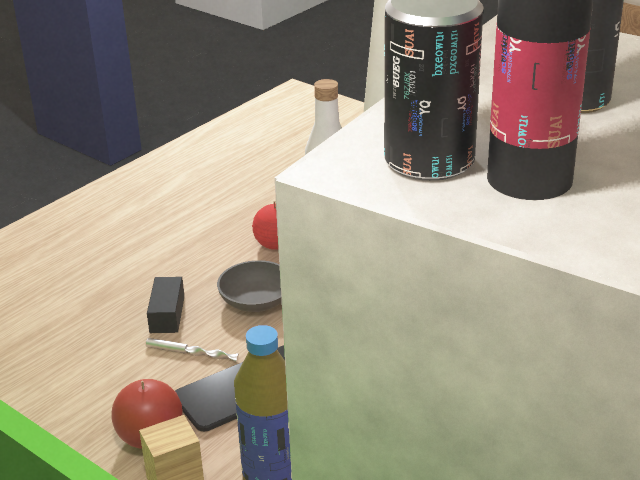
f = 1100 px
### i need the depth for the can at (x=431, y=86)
73.5 centimeters

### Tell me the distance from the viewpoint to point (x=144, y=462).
112.6 centimeters

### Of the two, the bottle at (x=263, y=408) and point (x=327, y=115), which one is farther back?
Point (x=327, y=115)

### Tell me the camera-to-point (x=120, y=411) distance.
114.3 centimeters

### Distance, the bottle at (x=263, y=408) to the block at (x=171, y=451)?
10.9 centimeters

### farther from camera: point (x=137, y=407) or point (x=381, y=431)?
Point (x=137, y=407)

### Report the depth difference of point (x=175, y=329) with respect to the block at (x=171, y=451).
26.4 centimeters

